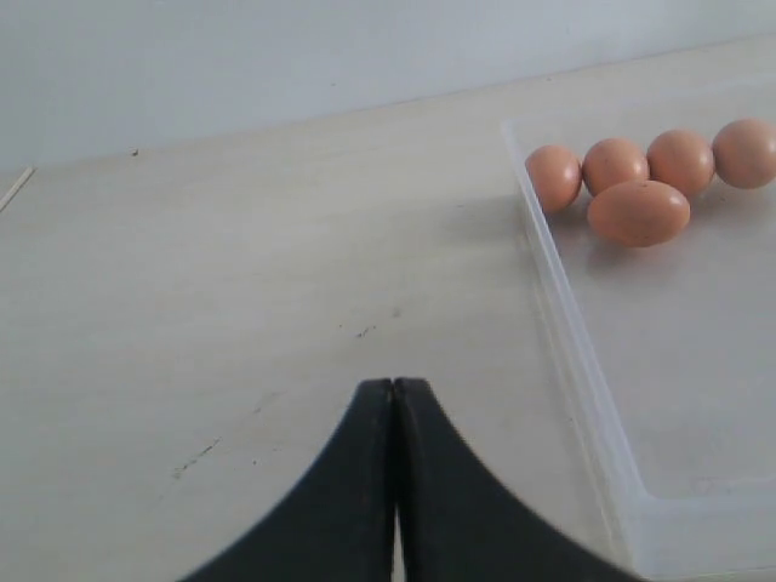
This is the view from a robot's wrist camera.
The brown egg @ (639, 212) sits 29.0 cm from the gripper's fingertips.
The distance between the lens and the smaller-looking egg @ (553, 169) is 40.2 cm.
The distance between the lens and the tray @ (663, 330) is 33.3 cm.
